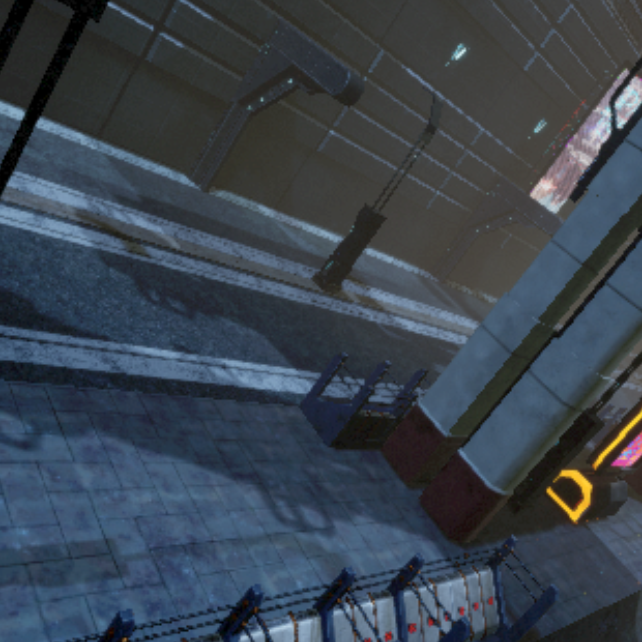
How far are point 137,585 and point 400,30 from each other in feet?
57.9

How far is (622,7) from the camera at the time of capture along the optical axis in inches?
947

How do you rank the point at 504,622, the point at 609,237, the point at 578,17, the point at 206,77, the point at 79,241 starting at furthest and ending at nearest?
the point at 578,17
the point at 206,77
the point at 79,241
the point at 609,237
the point at 504,622

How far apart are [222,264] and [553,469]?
27.2ft

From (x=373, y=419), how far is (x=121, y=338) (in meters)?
4.21

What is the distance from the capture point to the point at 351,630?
22.5 feet

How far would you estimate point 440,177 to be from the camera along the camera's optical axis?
24.2m

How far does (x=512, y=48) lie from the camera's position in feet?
72.2

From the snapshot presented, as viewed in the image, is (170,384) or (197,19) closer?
(170,384)

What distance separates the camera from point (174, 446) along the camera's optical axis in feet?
29.0

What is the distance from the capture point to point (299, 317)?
15012 mm

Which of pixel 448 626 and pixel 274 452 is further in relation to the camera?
pixel 274 452

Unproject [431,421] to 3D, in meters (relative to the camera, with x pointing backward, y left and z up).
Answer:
(-11.05, -1.91, -1.69)

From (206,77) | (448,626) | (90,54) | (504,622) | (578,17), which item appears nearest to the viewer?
(448,626)

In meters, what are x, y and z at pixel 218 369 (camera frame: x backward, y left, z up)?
(-11.10, 1.62, -0.79)

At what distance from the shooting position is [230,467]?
9128mm

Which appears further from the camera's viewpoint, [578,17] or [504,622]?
[578,17]

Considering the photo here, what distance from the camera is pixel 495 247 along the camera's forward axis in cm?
2942

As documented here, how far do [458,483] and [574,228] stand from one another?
4.44m

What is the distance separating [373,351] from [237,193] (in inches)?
296

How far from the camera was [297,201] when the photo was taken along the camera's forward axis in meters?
21.9

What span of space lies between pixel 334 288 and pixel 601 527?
28.9 ft

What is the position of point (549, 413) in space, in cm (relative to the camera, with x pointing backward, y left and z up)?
(-966, -347, -139)
